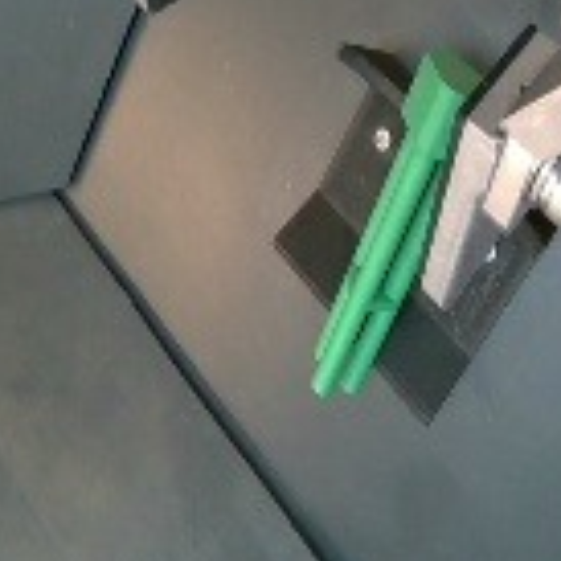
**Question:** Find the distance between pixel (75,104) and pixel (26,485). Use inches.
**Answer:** 8.2 in

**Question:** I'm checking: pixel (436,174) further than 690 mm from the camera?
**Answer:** nope

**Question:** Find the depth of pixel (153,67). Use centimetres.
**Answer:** 45.6 cm

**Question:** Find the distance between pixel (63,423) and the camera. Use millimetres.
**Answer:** 456 mm

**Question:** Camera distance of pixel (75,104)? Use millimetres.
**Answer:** 474 mm

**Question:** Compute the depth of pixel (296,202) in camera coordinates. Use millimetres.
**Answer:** 418 mm

